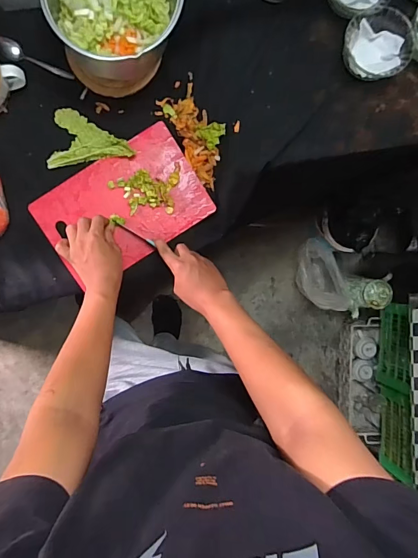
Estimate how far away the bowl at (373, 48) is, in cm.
62.5
